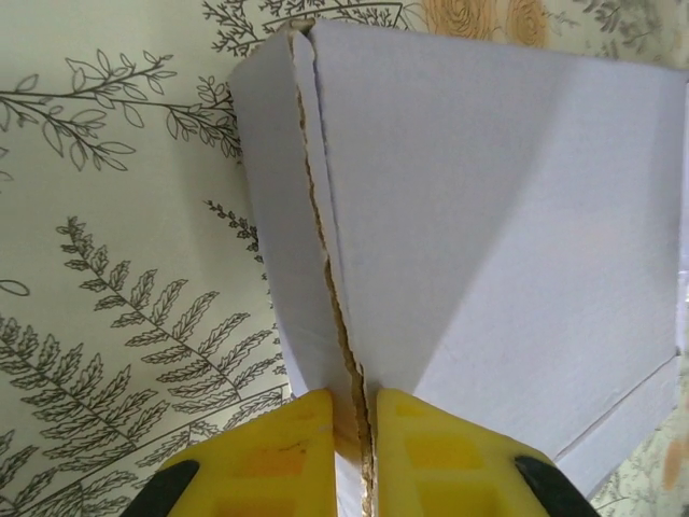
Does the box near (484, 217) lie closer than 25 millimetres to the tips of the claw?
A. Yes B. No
B

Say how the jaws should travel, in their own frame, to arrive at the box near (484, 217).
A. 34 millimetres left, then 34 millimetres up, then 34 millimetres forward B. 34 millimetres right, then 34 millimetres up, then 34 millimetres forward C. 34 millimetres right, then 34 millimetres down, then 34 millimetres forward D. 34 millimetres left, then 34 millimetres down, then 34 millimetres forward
B

